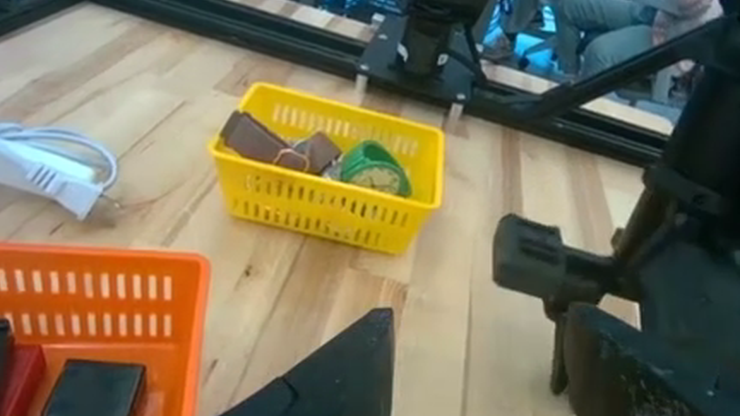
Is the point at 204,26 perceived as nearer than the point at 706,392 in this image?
No

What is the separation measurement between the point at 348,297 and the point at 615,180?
36.2cm

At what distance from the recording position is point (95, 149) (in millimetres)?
398

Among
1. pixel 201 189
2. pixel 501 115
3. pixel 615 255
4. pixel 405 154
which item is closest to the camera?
pixel 615 255

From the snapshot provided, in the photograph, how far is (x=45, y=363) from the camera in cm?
28.6

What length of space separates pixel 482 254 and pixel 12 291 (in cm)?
29.6

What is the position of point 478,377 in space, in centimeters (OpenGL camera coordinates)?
(6.7, -10.4, -33.0)

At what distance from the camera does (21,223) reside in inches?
14.29

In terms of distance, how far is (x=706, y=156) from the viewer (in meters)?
0.236

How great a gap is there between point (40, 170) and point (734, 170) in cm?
37.9

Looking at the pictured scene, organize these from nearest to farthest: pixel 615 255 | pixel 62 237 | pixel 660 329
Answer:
pixel 660 329 → pixel 615 255 → pixel 62 237

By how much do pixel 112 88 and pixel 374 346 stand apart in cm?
49.8

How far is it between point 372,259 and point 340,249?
24 millimetres

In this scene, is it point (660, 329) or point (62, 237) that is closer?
point (660, 329)

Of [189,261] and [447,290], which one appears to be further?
[447,290]

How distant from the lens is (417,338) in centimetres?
34.7

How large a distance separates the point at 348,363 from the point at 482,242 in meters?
0.375

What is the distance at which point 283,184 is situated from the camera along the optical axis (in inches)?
14.65

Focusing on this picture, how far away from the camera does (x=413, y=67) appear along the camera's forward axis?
610 millimetres

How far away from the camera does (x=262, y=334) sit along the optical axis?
0.328m

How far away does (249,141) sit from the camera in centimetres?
36.9

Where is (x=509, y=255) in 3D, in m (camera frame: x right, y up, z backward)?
(0.073, -0.025, -0.281)

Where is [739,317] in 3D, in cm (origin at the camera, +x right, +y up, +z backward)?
(15.8, -4.7, -21.8)
